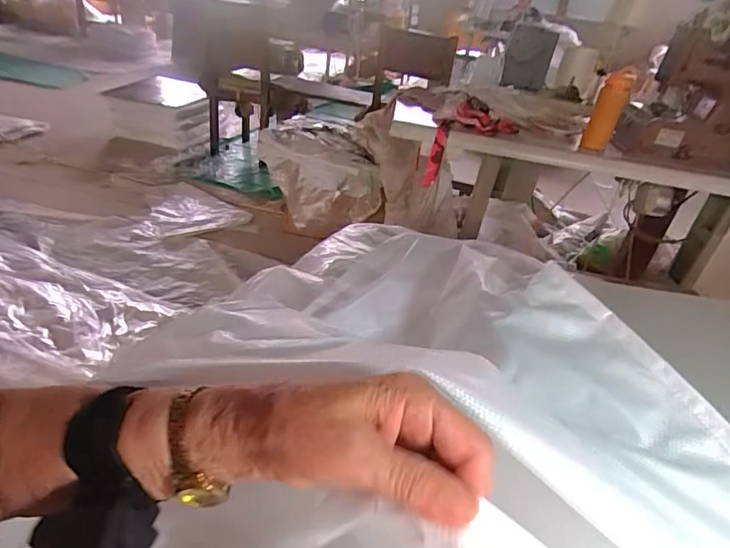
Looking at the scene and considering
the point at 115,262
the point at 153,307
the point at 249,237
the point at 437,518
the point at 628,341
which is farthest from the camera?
the point at 249,237

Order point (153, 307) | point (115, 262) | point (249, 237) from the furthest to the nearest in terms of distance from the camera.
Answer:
point (249, 237) → point (115, 262) → point (153, 307)

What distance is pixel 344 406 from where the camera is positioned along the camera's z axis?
20.9cm

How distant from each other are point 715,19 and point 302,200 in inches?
57.83

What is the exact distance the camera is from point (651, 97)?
53.73 inches

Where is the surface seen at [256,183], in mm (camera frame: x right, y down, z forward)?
(-615, -505, 2728)

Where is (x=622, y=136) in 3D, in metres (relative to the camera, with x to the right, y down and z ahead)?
(0.688, -0.366, 1.365)

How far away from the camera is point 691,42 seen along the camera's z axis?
3.843ft

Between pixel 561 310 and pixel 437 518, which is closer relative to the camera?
pixel 437 518

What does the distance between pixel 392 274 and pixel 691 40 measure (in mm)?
1002

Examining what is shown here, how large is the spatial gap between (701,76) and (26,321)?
1.900 metres

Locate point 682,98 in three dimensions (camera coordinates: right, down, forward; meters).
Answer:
(0.810, -0.446, 1.319)

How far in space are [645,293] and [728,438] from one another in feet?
1.132

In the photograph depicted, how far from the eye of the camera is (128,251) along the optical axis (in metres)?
1.852

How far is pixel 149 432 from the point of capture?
0.243 m

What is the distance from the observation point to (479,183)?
1528mm

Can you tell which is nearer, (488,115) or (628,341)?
(628,341)

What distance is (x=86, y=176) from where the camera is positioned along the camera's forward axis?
2.529 meters

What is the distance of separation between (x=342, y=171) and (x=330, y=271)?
102.2cm

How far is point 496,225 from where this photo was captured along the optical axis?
216.5 cm

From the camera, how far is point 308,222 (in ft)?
6.710

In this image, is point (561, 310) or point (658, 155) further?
point (658, 155)

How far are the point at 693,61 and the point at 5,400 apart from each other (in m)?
1.463
